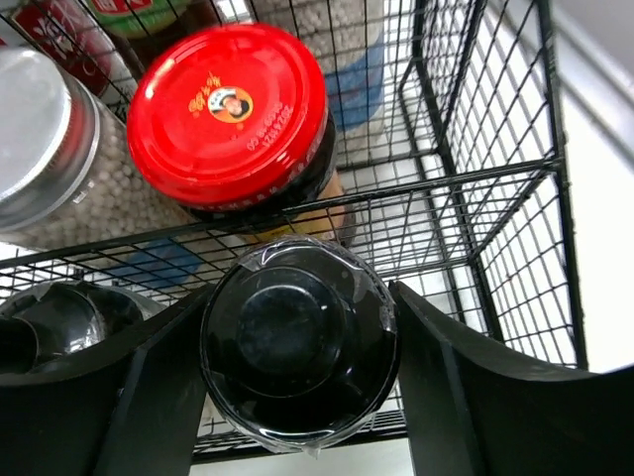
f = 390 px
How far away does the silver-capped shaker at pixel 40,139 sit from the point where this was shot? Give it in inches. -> That's 4.2 inches.
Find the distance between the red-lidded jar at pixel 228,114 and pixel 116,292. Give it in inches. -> 3.3 inches
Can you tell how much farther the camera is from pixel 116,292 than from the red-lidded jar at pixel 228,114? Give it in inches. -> About 1.4 inches further away.
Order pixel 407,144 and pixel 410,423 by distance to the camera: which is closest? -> The closer one is pixel 410,423.
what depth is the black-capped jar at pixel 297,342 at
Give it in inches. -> It's roughly 4.1 inches from the lens.
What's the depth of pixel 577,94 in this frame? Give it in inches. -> Pixel 577,94 sits about 11.9 inches away.
